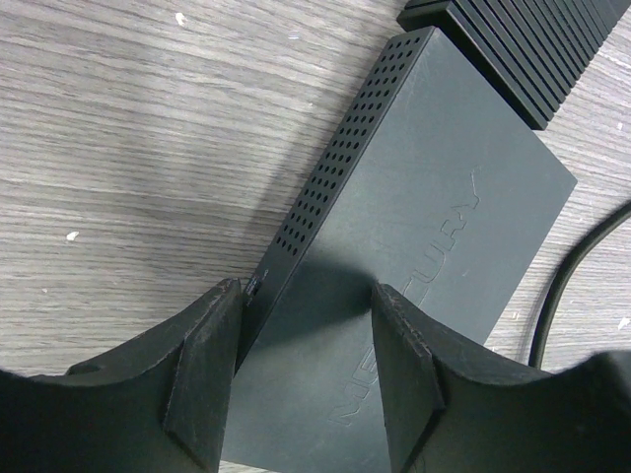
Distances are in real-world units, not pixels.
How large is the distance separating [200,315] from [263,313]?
0.032 meters

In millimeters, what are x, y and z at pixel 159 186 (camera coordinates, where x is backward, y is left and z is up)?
(-135, 50, 16)

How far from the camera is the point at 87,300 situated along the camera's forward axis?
0.438 ft

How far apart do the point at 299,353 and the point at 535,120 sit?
12.3cm

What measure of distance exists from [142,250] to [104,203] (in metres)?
0.019

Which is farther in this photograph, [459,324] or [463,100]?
[459,324]

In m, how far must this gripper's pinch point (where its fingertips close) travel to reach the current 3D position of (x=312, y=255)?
0.020

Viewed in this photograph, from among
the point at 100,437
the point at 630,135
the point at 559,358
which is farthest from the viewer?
the point at 559,358

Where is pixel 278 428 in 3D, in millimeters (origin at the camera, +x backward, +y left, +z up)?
(-147, 13, -67)

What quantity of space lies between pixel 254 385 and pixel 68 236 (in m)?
0.074

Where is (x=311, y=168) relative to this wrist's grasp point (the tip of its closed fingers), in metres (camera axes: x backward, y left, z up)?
(-0.006, -0.002, 0.044)

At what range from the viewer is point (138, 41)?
0.123 m

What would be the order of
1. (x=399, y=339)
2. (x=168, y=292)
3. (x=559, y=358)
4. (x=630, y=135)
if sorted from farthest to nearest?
1. (x=559, y=358)
2. (x=630, y=135)
3. (x=168, y=292)
4. (x=399, y=339)

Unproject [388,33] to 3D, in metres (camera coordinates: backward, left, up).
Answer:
(-0.156, -0.027, 0.074)

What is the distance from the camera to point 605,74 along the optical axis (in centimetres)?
21.0

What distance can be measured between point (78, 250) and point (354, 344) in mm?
95

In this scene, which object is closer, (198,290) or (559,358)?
(198,290)

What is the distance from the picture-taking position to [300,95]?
0.147 m

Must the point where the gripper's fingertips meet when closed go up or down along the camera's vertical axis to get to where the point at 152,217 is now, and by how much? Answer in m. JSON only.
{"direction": "up", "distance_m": 0.025}

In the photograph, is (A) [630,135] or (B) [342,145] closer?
(B) [342,145]

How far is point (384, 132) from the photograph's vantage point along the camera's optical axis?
13.4 cm

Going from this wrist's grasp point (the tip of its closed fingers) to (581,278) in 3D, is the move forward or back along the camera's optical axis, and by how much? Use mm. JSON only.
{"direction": "forward", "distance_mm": 93}

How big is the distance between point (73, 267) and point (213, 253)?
0.141 feet

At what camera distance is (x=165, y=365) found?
0.246 feet

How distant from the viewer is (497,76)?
0.149 meters

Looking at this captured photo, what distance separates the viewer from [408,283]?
15.5 centimetres

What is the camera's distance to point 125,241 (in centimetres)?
13.4
